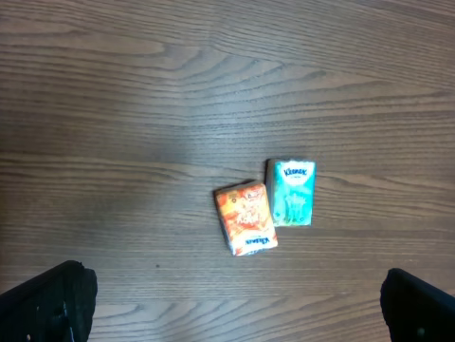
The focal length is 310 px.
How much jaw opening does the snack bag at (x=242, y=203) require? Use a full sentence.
For the snack bag at (x=242, y=203), the width is 5cm.
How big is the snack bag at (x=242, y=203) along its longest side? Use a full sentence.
Based on the photo, the length of the snack bag at (x=242, y=203) is estimated at 8cm.
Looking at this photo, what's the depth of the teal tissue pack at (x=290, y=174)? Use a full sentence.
The camera sees the teal tissue pack at (x=290, y=174) at a depth of 34cm.
